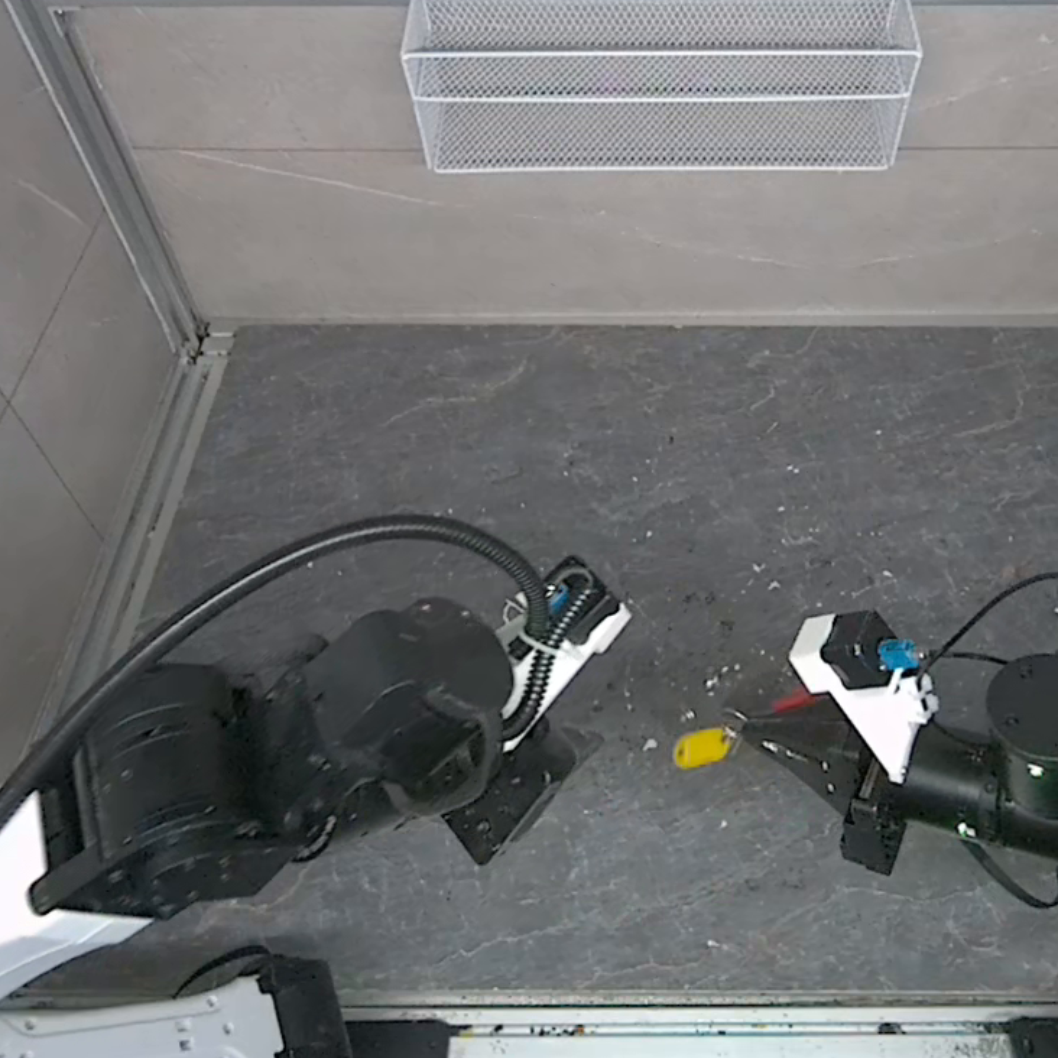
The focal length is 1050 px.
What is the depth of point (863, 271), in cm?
122.0
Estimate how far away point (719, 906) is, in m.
0.829
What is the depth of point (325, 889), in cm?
83.8
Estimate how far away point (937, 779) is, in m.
0.562
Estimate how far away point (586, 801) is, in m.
0.881
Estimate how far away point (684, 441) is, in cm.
112.4
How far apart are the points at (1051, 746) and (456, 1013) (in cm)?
53.3
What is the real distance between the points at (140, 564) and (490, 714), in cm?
77.2
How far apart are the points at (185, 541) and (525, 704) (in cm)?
69.4
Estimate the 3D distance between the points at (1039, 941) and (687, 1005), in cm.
27.7
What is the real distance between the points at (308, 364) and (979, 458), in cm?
74.7
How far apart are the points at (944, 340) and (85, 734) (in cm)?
101.6
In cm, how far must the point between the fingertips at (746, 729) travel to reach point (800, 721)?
4.6
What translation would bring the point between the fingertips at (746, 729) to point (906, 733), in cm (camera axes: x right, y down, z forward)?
8.2, -1.7, -6.5
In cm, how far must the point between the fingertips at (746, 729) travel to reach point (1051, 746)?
21.0
